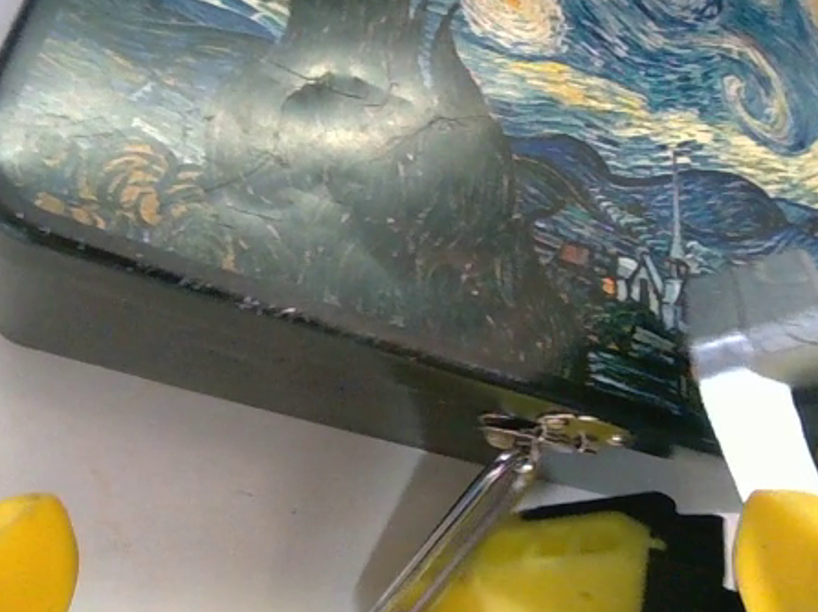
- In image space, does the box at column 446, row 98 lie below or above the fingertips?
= above
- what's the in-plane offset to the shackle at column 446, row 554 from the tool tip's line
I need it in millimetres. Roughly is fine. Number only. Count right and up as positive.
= (+12, -70)
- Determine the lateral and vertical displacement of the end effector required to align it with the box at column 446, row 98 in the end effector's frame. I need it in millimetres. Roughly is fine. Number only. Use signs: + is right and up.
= (+9, +38)
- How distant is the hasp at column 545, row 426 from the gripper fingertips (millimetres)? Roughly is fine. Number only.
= 63
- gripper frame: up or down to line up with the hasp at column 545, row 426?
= down
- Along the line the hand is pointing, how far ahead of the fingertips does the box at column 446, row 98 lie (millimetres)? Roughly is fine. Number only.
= 79
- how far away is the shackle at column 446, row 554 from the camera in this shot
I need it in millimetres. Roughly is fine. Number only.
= 177
